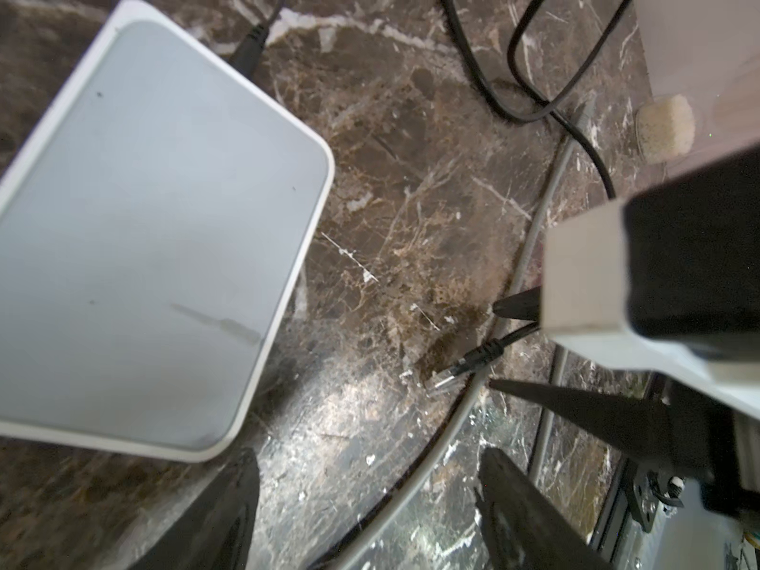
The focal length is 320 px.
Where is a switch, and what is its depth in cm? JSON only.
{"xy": [115, 236], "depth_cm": 8.0}
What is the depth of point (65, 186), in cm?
7.5
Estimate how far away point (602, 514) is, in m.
0.28
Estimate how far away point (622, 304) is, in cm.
6.4
